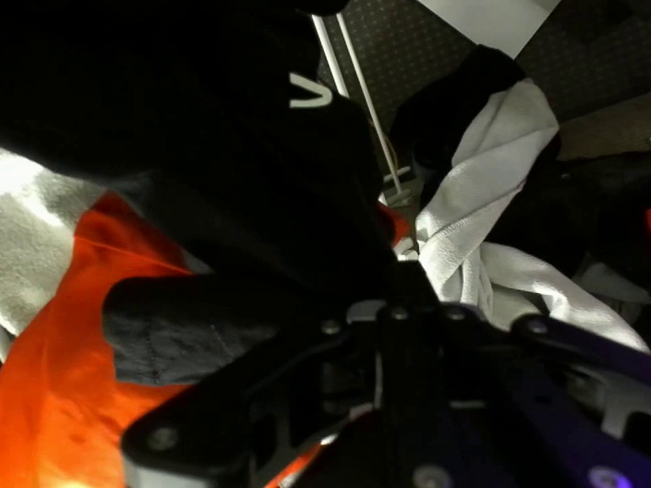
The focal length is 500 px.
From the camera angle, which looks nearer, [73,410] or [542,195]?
[73,410]

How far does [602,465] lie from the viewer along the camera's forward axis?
7.2 centimetres

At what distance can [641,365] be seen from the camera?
0.354 feet

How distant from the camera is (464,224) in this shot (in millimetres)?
571

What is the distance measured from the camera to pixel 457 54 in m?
1.160

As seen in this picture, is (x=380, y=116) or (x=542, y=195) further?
(x=380, y=116)

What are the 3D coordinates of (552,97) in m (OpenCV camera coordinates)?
(0.520, -0.337, 1.160)

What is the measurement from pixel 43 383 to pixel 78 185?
0.105m

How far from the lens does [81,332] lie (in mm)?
248

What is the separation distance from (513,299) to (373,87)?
2.505 feet

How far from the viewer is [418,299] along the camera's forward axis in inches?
5.65

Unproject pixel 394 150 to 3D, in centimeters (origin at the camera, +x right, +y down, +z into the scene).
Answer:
(16.5, -22.6, 120.1)

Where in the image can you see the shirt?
[199,156]

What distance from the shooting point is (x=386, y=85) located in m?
1.206

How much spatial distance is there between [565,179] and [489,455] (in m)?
0.600

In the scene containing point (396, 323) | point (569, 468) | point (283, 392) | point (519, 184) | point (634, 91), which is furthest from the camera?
point (634, 91)

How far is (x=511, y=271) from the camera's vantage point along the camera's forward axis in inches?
23.38

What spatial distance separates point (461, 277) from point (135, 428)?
524 millimetres
